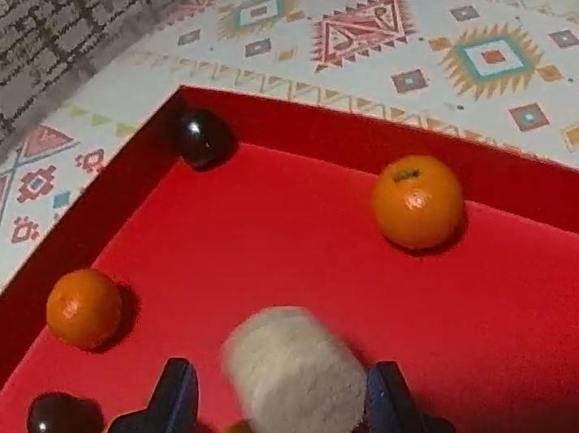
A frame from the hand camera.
[request] What's the grasp width for the dark round fruit at (206, 143)?
[reply] About 2.7 centimeters.
[request] hey which is further back, the dark round fruit at (206, 143) or the red tray
[reply] The dark round fruit.
